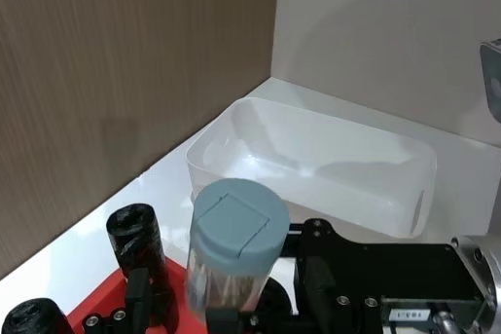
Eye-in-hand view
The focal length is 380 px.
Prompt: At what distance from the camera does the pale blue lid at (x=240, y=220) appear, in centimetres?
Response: about 19.0 cm

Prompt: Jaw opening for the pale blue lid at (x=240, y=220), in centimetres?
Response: about 4.5 cm

